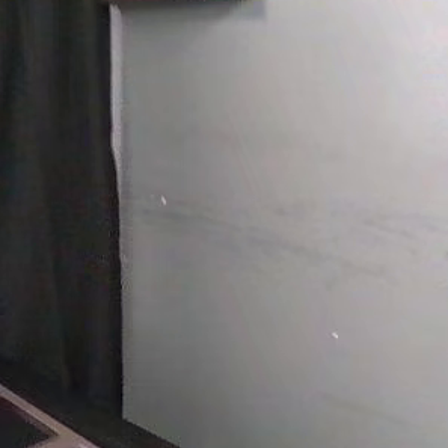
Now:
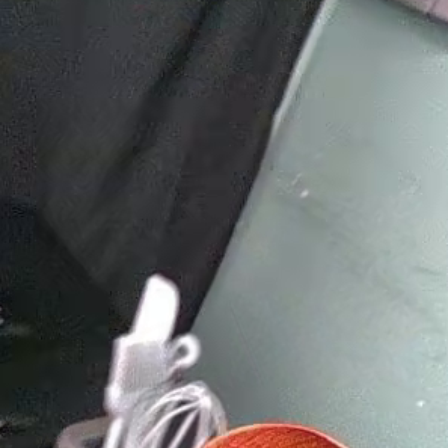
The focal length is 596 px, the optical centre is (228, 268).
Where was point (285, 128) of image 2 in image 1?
[127, 157]
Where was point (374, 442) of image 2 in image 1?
[317, 397]
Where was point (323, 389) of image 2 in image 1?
[254, 371]
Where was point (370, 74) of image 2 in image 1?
[170, 71]
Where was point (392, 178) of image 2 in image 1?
[224, 146]
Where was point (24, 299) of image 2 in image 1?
out of view
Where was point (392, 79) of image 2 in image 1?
[188, 64]
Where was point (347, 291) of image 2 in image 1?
[233, 266]
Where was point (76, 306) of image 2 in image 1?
out of view
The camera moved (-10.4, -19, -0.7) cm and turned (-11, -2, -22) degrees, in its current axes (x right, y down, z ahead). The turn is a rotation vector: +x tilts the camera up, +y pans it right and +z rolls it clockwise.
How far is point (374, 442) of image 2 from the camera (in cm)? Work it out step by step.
Match in image 1: (317, 397)
Lens distortion: small
With the camera's turn undone = (317, 397) rotated by (11, 2, 22) degrees = (303, 311)
Parallax in y = 311 - 442 = -131 px
Pixels from centre = 311 - 268 = 43 px
Depth = (focal length * move down - pixels from centre * move ahead) / parallax = (596 * (-19) - 43 * (-0.7)) / (-131) = (-11324 - (-30.1)) / (-131) = -11293.9 / (-131) = 86.2 cm
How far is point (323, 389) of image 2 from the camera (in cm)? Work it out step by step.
Match in image 1: (254, 371)
Lens distortion: small
With the camera's turn undone = (254, 371) rotated by (11, 2, 22) degrees = (255, 264)
Parallax in y = 264 - 389 = -125 px
Pixels from centre = 264 - 268 = -4 px
Depth = (focal length * move down - pixels from centre * move ahead) / parallax = (596 * (-19) - (-4) * (-0.7)) / (-125) = (-11324 - 2.8) / (-125) = -11326.8 / (-125) = 90.6 cm
